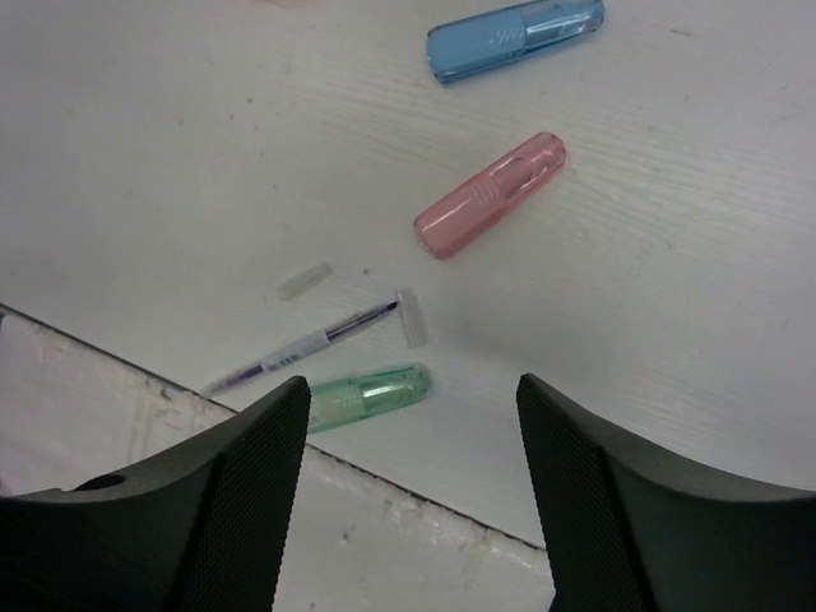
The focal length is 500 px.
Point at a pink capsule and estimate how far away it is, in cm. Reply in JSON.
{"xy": [474, 207], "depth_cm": 25.5}
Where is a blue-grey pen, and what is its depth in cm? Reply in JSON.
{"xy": [313, 343], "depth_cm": 29.3}
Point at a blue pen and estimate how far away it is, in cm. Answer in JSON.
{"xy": [466, 47], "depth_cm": 24.4}
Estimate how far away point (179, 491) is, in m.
0.068
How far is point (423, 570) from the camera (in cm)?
29.5
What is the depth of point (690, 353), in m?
0.248
